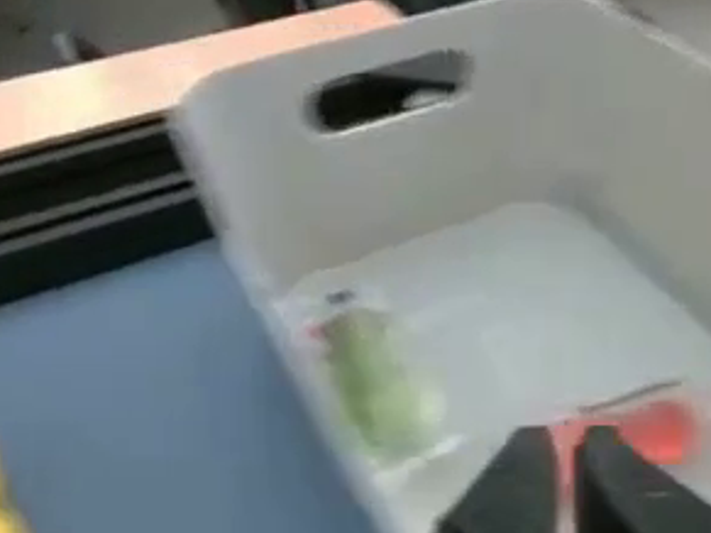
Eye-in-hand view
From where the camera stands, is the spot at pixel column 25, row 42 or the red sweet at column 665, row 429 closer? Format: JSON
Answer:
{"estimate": "red sweet at column 665, row 429"}
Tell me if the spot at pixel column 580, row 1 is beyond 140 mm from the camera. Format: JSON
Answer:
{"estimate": true}
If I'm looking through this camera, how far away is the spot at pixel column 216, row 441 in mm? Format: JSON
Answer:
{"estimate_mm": 234}
